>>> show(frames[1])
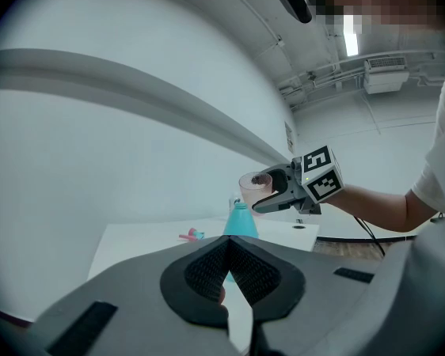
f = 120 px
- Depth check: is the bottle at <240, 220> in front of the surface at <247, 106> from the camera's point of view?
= yep
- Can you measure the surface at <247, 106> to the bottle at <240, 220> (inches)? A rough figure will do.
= 45
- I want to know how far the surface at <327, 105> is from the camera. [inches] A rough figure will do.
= 74
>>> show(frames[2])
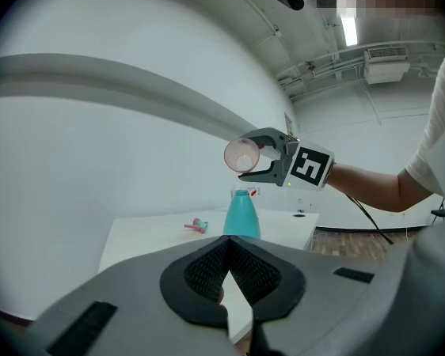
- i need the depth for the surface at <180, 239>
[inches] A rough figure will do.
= 12
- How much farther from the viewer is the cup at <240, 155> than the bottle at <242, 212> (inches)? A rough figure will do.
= 2
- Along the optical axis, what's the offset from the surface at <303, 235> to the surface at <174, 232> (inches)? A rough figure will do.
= 3
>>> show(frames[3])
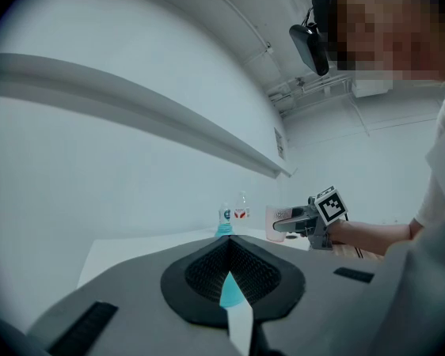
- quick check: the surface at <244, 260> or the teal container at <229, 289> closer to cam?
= surface at <244, 260>
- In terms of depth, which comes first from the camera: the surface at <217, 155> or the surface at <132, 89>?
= surface at <132, 89>
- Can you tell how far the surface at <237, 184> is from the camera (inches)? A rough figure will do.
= 45
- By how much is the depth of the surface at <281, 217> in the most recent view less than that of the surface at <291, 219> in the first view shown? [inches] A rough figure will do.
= 66
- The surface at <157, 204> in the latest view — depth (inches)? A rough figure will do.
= 24
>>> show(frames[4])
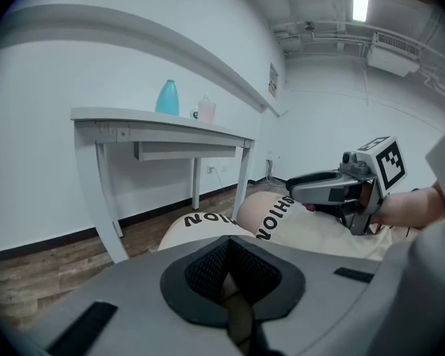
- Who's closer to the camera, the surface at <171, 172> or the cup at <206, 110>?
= cup at <206, 110>
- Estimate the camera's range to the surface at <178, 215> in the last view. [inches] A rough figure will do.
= 43
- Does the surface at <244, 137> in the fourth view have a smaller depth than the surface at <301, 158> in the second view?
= nope
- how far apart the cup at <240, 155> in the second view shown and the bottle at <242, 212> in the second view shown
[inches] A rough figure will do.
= 5
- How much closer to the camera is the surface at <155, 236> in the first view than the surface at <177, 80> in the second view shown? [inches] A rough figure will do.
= 7
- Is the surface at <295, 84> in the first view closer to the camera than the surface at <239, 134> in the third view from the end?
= nope
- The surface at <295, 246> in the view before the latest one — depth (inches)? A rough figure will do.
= 15
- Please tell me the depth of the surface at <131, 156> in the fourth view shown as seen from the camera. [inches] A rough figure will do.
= 29
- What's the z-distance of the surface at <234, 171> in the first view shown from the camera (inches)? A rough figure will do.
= 41
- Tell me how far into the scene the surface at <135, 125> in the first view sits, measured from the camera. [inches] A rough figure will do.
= 21
